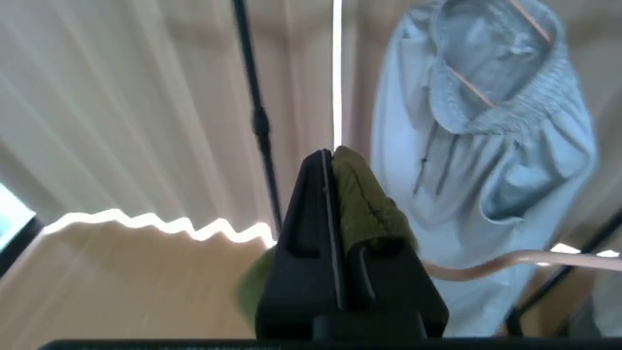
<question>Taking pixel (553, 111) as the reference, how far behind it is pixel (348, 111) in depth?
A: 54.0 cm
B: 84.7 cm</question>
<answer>A</answer>
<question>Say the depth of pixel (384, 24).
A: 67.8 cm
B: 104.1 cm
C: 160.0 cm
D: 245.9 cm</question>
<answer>A</answer>
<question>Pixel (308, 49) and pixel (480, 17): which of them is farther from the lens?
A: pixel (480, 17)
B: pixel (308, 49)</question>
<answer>B</answer>
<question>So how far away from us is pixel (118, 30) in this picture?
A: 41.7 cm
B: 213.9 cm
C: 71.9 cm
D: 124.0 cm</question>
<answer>C</answer>
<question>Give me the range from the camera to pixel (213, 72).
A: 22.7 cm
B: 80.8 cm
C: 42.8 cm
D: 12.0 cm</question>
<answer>B</answer>
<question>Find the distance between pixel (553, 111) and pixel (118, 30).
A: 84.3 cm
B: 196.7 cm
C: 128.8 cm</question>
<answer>A</answer>
